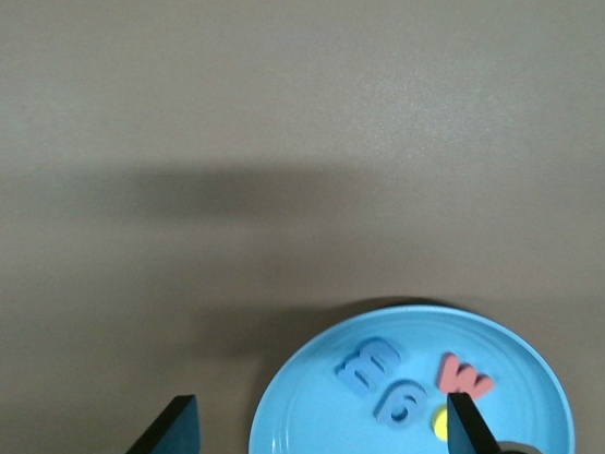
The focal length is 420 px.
Input: How far does the hand have to reach forward to get level with the blue plate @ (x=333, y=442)? Tell me briefly.
Output: 9.8 cm more.
Input: Give the up/down error between the gripper's forward axis and the blue plate, measured in the wrist camera view. Answer in a sentence.
Output: You need 7.9 cm down.
